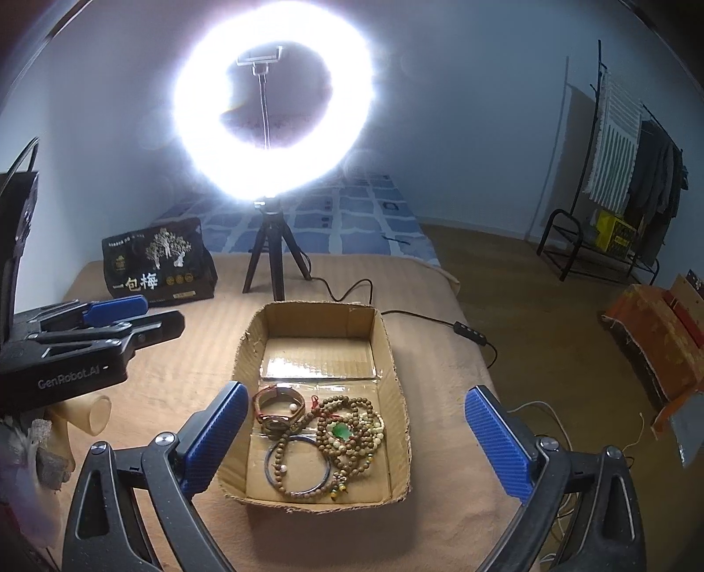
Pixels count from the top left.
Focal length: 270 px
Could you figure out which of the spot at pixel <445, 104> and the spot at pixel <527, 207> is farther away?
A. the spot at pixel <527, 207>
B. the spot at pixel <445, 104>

A.

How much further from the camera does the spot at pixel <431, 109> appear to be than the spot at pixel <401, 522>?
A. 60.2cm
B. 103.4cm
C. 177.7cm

B.

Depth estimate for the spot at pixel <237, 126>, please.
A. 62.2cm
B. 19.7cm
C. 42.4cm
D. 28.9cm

D.

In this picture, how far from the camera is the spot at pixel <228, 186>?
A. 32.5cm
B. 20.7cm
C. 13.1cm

A.

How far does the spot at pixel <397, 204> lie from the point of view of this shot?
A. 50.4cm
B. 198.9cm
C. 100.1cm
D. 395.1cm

C.

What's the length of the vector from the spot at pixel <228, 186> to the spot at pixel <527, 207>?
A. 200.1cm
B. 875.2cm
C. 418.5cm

A.

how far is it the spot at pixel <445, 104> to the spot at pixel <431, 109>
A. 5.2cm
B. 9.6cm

B.

